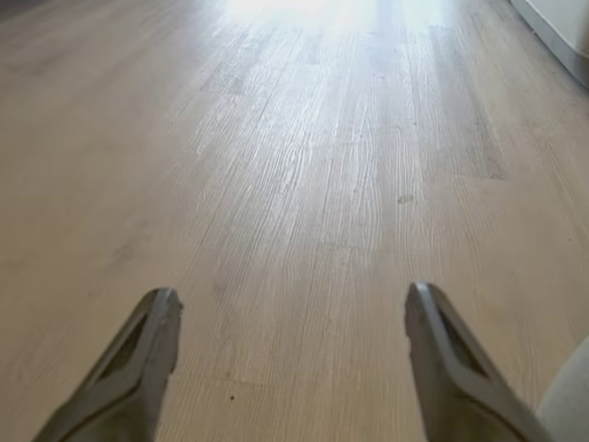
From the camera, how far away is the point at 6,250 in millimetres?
869

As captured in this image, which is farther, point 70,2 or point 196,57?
point 70,2

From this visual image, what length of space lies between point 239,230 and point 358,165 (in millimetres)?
336

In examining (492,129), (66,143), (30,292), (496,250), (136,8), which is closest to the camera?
(30,292)

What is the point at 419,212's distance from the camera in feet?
3.338

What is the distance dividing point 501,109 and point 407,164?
43.4 centimetres

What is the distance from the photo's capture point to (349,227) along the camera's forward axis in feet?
3.178

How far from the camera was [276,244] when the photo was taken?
0.917 metres

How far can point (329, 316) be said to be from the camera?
0.785m

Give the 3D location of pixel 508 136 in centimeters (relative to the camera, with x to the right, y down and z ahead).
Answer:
(49.5, -19.5, 130.9)

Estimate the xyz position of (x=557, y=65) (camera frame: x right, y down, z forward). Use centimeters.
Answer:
(82.7, -48.8, 177.0)

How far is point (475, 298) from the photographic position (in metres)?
0.827

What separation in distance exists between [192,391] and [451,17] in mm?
2000

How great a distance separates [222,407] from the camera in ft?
2.133

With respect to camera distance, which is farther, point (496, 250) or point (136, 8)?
point (136, 8)

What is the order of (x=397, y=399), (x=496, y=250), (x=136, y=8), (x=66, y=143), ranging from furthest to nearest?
(x=136, y=8), (x=66, y=143), (x=496, y=250), (x=397, y=399)

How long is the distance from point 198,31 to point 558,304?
148.8cm

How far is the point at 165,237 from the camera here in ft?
3.011

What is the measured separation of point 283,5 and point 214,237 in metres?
1.604

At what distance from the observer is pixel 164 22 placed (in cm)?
196.3

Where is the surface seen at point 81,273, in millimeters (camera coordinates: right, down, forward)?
(-316, 77, 832)

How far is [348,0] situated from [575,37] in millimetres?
1095
